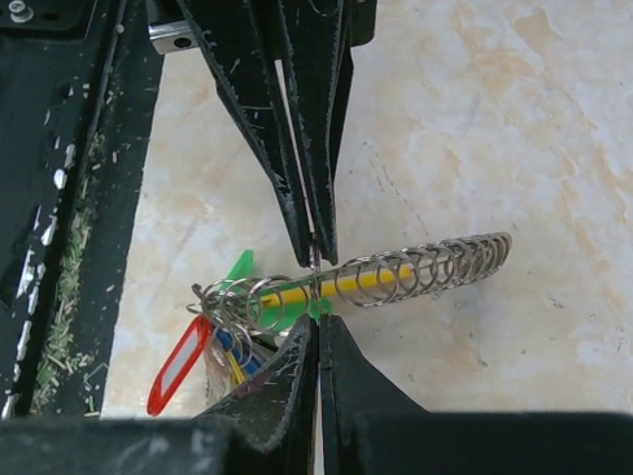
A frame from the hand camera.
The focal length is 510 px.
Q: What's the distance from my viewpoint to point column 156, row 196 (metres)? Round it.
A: 0.29 metres
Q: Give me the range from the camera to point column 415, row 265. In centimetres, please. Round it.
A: 18 centimetres
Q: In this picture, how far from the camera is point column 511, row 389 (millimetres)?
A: 247 millimetres
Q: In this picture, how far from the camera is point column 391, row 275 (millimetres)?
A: 178 millimetres
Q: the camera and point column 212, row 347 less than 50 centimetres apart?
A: yes
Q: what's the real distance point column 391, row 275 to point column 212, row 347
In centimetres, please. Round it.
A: 7 centimetres
